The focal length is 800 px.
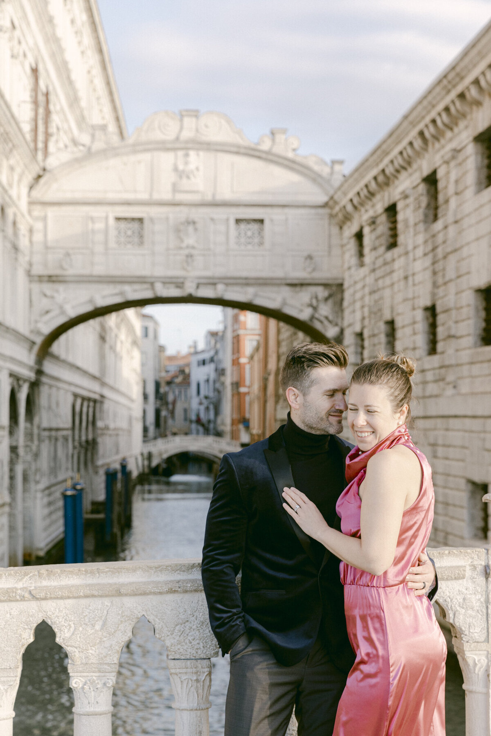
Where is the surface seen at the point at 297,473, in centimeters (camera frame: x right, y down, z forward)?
(14, 29, 222)

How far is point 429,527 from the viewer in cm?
203

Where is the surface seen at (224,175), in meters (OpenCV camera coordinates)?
(-0.42, -3.82, 15.73)

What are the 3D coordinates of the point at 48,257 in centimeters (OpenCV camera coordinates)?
(-384, -216, 1555)

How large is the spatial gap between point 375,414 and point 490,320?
8.40 m

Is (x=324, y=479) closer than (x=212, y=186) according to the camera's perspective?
Yes

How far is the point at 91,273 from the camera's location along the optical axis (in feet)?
51.1

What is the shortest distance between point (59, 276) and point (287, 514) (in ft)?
46.1

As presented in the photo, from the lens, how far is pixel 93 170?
15594 mm

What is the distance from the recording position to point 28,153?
1411 cm

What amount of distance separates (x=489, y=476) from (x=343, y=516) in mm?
7821

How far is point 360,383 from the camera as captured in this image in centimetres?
206

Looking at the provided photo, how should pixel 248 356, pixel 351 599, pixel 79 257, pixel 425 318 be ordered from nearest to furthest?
pixel 351 599, pixel 425 318, pixel 79 257, pixel 248 356

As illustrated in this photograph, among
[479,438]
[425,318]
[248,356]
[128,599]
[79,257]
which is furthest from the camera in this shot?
[248,356]

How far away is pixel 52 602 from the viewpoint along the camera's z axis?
2.36m

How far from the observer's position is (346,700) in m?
1.99

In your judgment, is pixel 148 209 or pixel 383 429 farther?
pixel 148 209

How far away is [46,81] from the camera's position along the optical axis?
17.2 meters

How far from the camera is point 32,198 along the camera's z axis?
15.4 meters

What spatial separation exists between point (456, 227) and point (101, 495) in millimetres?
18201

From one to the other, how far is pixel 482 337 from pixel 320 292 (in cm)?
632

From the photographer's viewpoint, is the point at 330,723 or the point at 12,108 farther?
the point at 12,108

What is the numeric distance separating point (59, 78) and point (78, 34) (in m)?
4.04
